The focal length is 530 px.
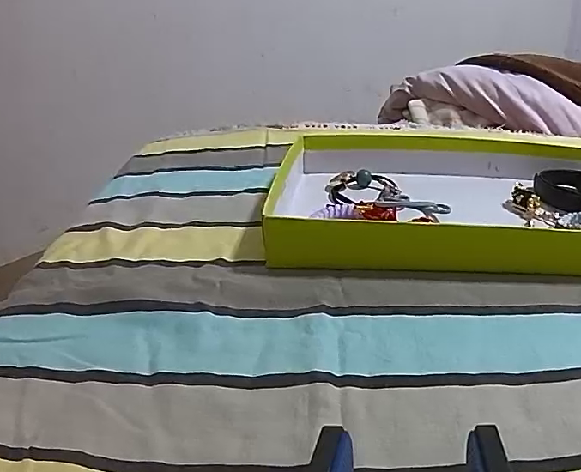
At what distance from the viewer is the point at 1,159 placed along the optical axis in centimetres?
118.4

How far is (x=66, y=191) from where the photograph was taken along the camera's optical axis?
1.30 metres

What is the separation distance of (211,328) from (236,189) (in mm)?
177

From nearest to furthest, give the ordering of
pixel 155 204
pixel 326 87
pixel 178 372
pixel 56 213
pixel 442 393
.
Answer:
pixel 442 393 < pixel 178 372 < pixel 155 204 < pixel 56 213 < pixel 326 87

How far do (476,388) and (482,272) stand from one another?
97 millimetres

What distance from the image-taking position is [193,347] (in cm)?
26.5

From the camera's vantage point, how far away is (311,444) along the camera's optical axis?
205 mm

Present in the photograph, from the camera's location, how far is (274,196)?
1.144 ft

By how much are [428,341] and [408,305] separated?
1.23 inches

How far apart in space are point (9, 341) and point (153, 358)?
0.338 feet

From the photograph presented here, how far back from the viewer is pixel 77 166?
4.218 ft

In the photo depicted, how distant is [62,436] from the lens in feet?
0.72

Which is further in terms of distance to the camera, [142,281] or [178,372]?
[142,281]

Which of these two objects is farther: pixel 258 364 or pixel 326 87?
pixel 326 87

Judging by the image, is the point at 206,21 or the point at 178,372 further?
the point at 206,21

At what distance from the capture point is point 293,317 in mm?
278

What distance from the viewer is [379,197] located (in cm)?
38.2

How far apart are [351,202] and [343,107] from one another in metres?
1.22

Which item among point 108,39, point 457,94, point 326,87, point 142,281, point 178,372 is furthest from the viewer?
point 326,87

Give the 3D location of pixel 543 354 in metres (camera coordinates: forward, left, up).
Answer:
(0.236, -0.125, -0.058)

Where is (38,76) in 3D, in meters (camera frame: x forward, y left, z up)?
(1.143, 0.629, 0.393)

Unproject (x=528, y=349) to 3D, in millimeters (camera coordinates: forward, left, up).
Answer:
(240, -118, -56)

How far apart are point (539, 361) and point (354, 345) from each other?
9.3 centimetres
